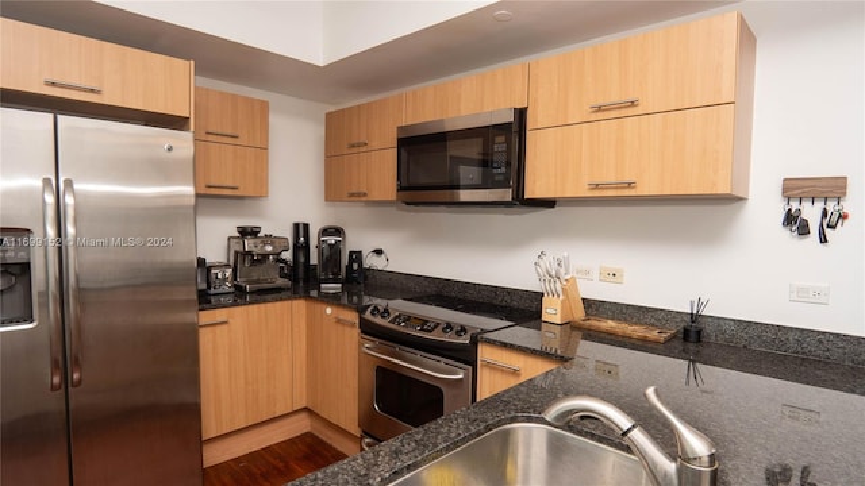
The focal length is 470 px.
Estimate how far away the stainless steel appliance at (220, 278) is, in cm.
269.9
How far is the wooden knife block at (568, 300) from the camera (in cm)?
215.0
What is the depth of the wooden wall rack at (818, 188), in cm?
166.0
